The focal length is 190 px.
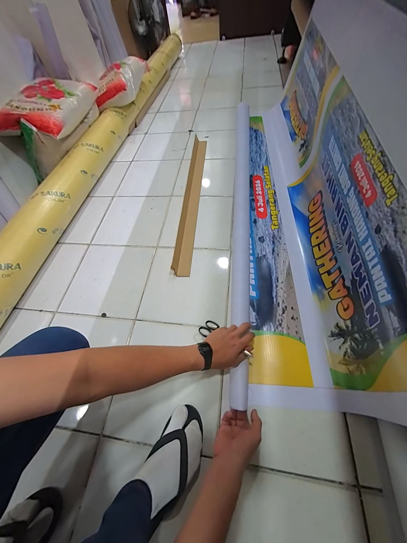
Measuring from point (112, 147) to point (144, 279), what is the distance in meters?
0.957

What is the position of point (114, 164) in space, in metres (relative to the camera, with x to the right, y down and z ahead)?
(-0.525, -0.628, 1.134)

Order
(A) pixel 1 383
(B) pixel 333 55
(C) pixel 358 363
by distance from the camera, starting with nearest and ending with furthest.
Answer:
(A) pixel 1 383, (C) pixel 358 363, (B) pixel 333 55

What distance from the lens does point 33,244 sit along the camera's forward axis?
0.734m

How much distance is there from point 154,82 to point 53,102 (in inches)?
37.08

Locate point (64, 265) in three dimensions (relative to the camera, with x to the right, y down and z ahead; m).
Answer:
(-0.583, -0.026, 0.807)

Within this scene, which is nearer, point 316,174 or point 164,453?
point 164,453

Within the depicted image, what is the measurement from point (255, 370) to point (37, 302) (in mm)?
804

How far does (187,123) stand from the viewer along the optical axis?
4.288 feet

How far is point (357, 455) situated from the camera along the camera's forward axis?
44.4cm

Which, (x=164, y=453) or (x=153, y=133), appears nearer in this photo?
(x=164, y=453)

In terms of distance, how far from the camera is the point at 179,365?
0.390 metres

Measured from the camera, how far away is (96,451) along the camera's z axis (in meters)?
0.483

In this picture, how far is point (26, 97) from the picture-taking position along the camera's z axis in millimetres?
884

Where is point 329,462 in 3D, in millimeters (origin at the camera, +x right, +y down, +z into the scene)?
(283, 429, 433)

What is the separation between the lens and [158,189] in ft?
3.215

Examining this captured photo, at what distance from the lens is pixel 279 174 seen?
0.961 metres

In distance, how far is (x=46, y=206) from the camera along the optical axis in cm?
77.1

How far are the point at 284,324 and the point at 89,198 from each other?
106.2cm

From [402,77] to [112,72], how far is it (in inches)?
54.28

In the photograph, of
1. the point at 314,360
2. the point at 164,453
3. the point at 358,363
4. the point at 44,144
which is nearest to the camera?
the point at 164,453

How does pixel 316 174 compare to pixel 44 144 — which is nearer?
pixel 316 174

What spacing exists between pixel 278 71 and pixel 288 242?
1870mm
